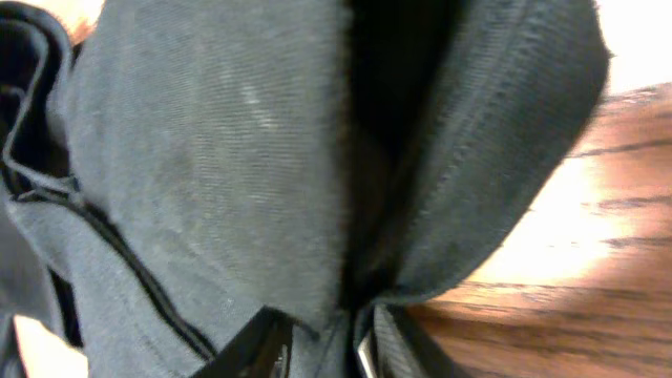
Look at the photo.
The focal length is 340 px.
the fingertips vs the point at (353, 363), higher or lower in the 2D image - higher
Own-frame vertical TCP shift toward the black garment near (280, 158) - up
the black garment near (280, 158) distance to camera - 7.7 cm
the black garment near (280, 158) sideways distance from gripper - left: 1.2 cm
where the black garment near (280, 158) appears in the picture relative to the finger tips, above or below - above
